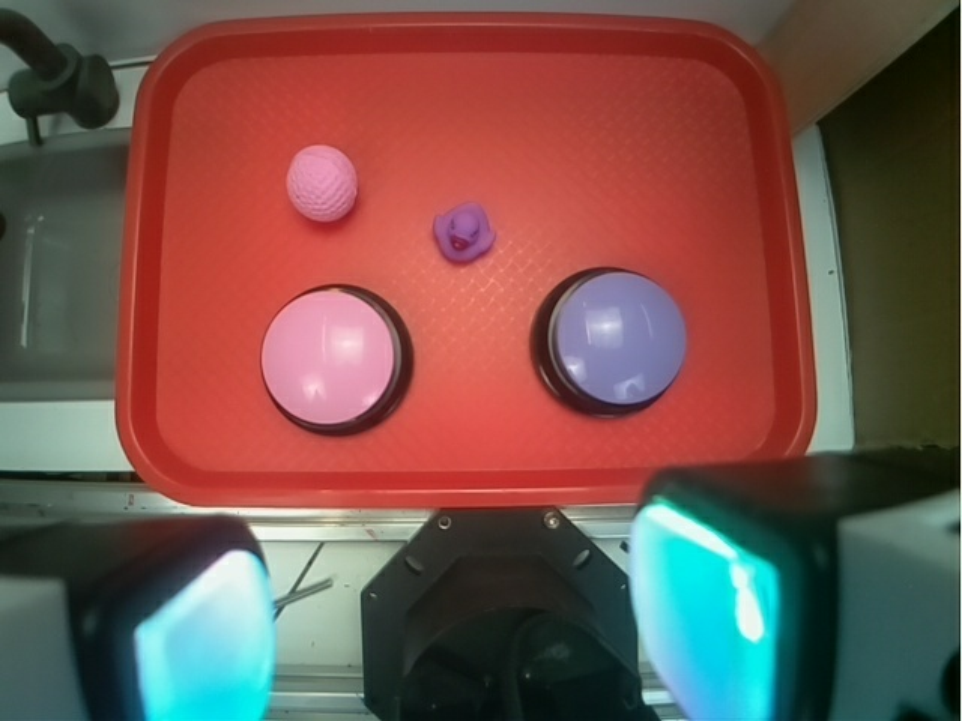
The purple button at (617, 337) appears at a camera distance of 25.8 cm.
The purple button at (617, 337) is approximately 7.3 cm in width.
The direct distance between the red tray at (602, 119) and the pink dimpled ball at (323, 184) works out to 17.6 cm.
When the pink dome button at (332, 358) and the red tray at (602, 119) are compared by camera distance, the farther is the red tray.
